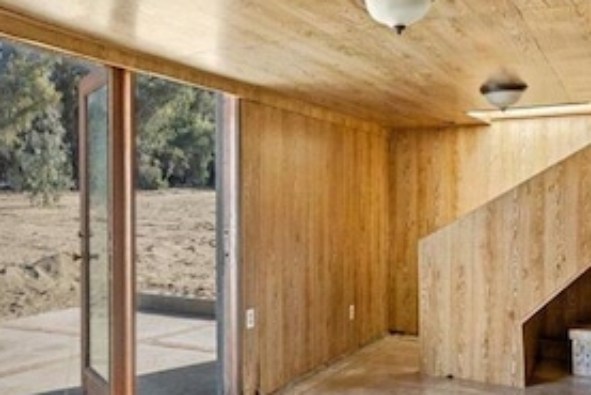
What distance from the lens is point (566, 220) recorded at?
4251 millimetres

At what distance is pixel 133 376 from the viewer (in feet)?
10.2

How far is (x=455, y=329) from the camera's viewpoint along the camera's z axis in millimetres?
4610

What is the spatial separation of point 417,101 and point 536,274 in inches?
59.9

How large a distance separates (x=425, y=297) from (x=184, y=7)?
317 centimetres

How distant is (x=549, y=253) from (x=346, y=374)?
1756 mm

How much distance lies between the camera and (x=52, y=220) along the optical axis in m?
2.94

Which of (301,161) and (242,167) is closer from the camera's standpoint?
(242,167)

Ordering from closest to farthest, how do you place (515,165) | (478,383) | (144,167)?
(478,383) → (515,165) → (144,167)

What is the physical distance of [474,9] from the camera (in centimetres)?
245

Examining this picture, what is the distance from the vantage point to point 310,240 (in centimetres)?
473

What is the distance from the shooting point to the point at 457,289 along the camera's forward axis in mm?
4614

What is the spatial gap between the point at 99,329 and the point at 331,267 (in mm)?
2360

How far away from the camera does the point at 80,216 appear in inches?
119

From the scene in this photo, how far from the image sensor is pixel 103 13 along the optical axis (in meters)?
2.47

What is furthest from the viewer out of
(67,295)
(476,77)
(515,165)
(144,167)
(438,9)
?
(144,167)

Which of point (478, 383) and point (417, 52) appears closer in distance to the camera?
point (417, 52)

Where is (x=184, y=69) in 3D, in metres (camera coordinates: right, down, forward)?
(-0.62, -0.71, 3.41)

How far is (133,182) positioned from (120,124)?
296 mm

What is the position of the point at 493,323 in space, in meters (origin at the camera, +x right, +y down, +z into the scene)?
(1.46, 0.93, 4.46)

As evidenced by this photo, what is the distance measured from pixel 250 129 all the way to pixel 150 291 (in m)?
5.10

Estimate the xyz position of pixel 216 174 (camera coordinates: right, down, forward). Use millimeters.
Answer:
(-516, -149, 3979)

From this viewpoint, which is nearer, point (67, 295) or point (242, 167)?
point (67, 295)
